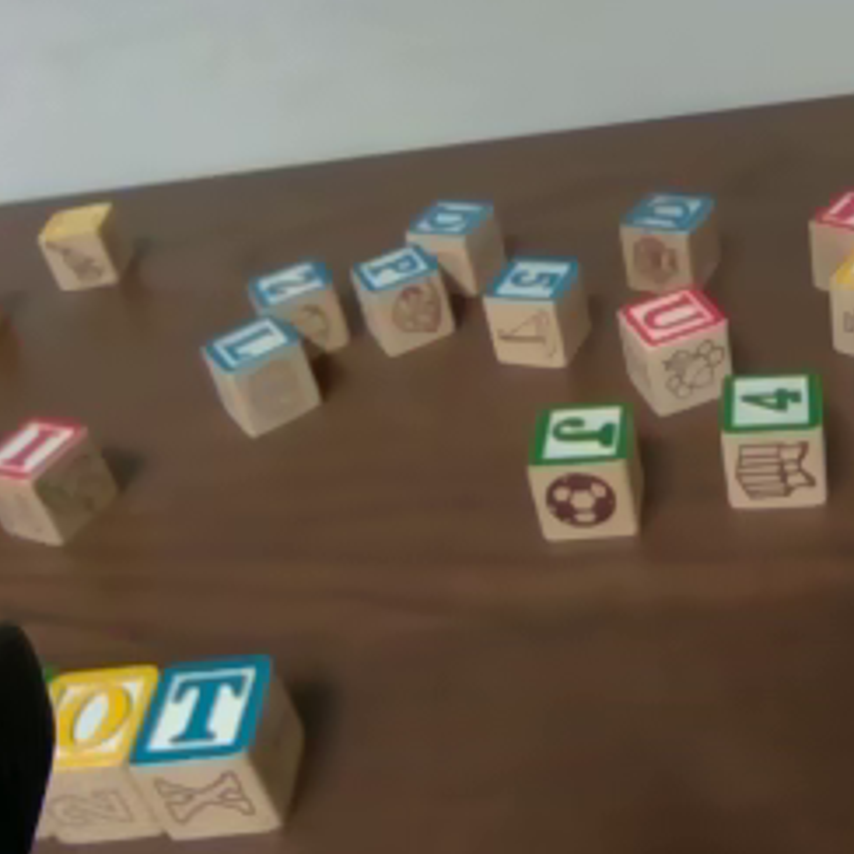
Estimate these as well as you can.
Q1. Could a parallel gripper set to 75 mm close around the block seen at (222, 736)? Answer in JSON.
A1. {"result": true}

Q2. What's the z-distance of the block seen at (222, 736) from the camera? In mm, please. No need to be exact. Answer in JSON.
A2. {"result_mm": 268}

